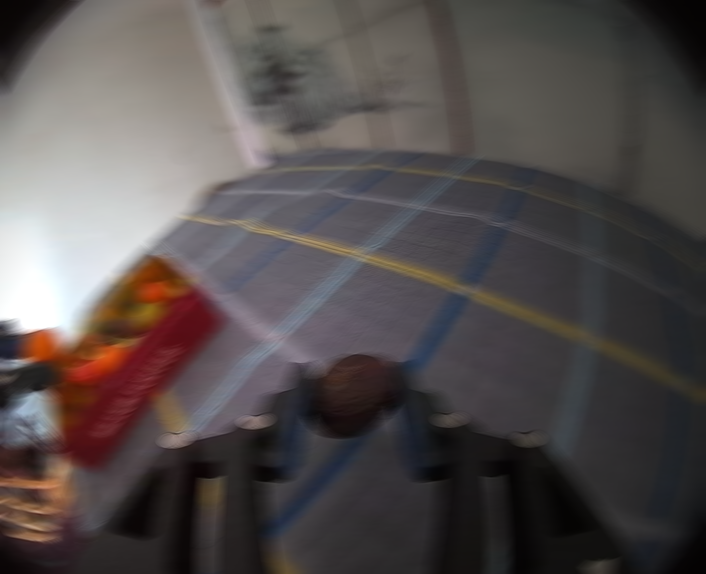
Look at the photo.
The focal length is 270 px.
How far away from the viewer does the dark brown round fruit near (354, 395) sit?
10.3cm
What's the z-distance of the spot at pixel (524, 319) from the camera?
16.0cm
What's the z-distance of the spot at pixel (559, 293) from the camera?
16.5cm
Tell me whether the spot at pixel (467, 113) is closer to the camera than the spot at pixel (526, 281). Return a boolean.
false
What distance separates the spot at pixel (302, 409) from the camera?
8.7cm
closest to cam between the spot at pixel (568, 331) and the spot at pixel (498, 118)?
the spot at pixel (568, 331)
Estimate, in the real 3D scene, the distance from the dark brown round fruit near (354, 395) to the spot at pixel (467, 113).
79.9cm
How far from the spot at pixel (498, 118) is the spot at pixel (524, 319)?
67.5cm
